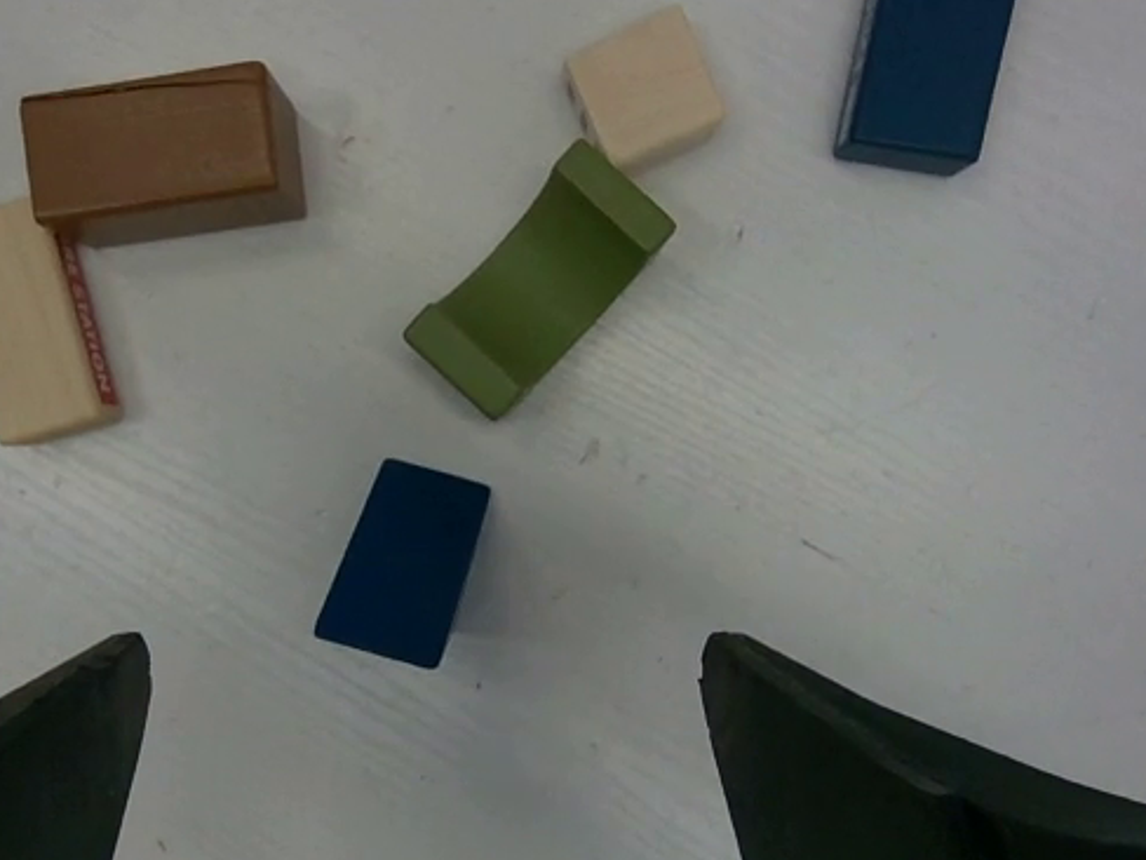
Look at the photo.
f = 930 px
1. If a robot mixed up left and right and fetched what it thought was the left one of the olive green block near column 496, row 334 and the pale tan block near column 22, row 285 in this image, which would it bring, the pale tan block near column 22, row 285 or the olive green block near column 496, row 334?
the olive green block
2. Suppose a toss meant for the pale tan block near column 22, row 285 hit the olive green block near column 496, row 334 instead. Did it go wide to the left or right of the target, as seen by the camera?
right
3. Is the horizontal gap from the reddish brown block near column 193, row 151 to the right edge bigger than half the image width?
yes
